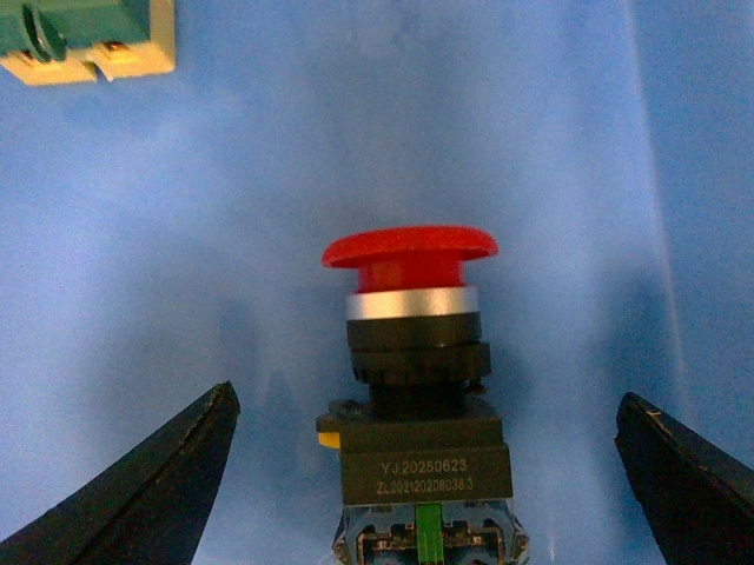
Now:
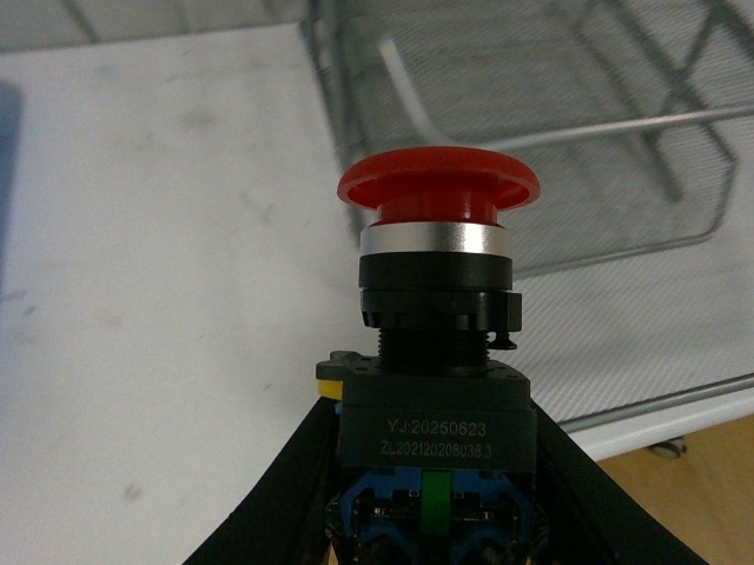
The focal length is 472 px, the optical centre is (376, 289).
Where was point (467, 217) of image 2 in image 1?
moved
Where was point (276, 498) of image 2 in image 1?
on the gripper
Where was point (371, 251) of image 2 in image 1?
moved
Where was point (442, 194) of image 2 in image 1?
moved
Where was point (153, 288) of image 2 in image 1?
hidden
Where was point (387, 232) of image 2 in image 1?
moved
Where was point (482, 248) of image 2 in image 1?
moved
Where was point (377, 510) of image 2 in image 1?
moved
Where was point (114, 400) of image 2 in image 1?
out of view
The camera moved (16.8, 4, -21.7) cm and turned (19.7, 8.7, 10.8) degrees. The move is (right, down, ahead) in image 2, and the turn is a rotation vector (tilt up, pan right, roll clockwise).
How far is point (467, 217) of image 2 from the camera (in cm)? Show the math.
Match in image 1: it moved, so can't triangulate
Depth by eye ≈ 7.8 cm
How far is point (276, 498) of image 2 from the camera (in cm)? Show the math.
Match in image 1: it moves with the camera, so can't triangulate
Depth by eye ≈ 6.7 cm
